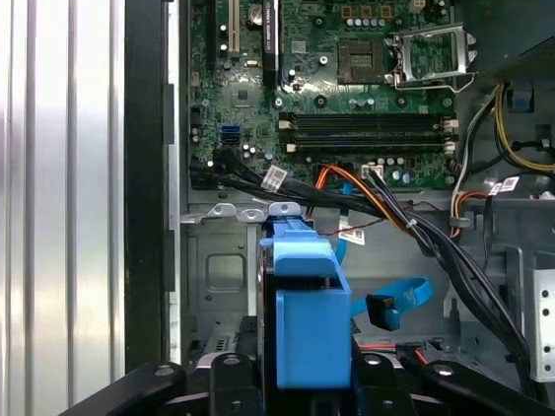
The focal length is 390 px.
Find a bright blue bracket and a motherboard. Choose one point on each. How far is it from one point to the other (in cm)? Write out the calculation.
Bright blue bracket: pixel (313, 331), depth ≈ 10.7 cm
Motherboard: pixel (307, 55), depth ≈ 36.1 cm
Offset in the image plane ≈ 16.0 cm
Depth offset = 36.1 - 10.7 = 25.4 cm
Straight-line distance = sqrt(offset in the image plane^2 + depth offset^2) = sqrt(16.0^2 + 25.4^2) = 30.0 cm
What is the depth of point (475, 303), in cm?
25.1
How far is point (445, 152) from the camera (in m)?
0.36
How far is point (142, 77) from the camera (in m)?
0.20
